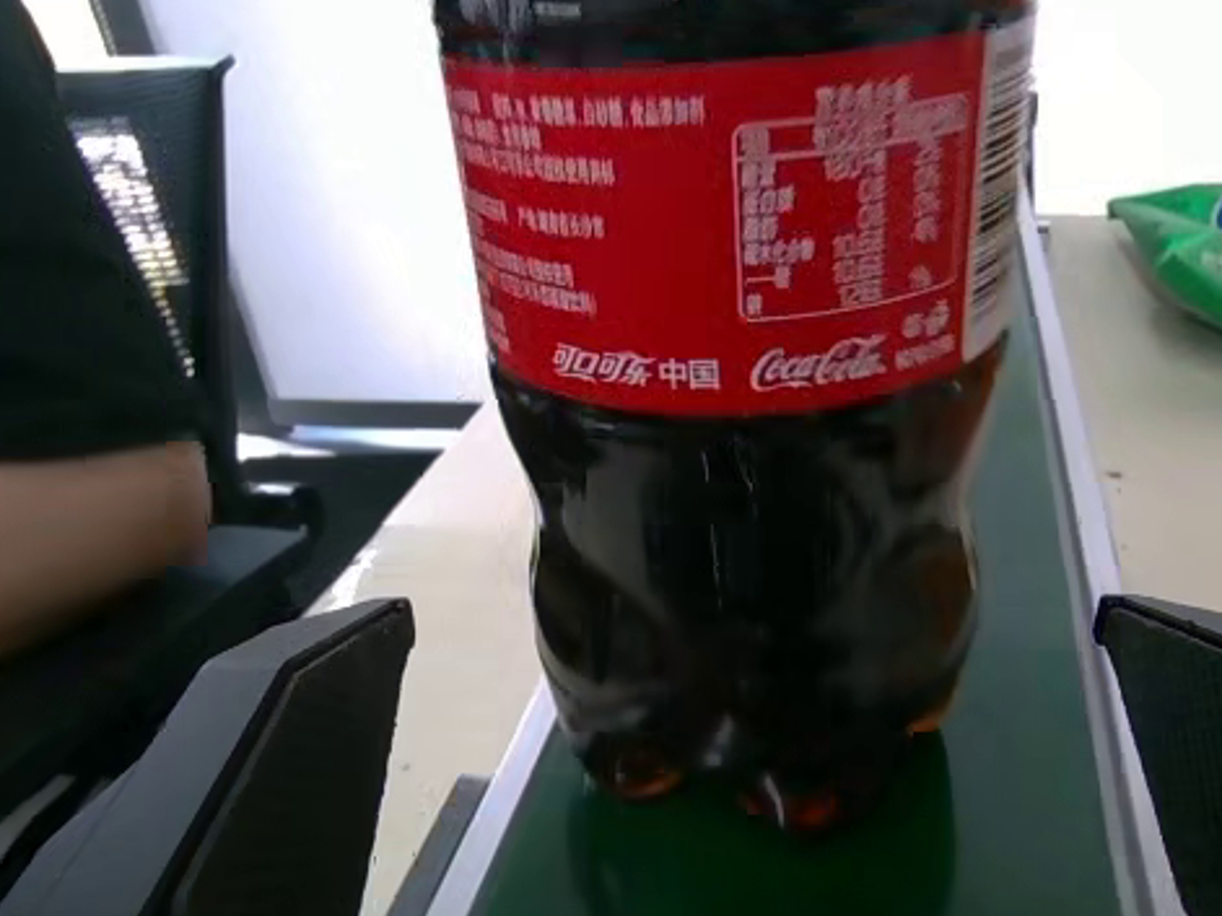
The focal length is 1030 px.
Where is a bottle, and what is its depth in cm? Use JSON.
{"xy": [743, 115], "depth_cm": 9.2}
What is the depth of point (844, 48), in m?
0.089
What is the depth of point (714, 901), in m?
0.134
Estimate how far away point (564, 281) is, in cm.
10.7
